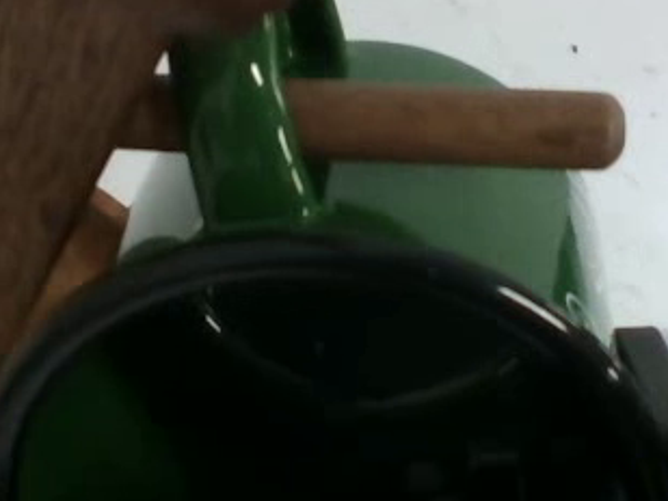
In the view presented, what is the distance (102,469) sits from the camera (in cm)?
18.5

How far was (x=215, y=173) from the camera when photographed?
15.2 centimetres

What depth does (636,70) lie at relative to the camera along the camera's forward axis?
0.428 meters

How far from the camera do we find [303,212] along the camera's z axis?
0.152m

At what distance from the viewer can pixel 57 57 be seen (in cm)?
13.7

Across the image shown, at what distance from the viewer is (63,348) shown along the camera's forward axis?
0.153 m

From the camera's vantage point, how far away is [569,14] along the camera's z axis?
0.426 metres

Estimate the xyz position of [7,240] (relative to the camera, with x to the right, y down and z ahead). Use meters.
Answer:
(-0.041, -0.001, 0.166)

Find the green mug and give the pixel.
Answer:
(416,294)

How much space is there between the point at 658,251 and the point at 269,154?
26.1cm

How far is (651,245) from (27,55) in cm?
28.5

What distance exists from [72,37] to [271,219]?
3.1 centimetres

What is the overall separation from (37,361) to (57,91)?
33 mm

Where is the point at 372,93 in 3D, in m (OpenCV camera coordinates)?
(0.005, -0.019, 0.156)

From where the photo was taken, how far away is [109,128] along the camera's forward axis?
146 millimetres
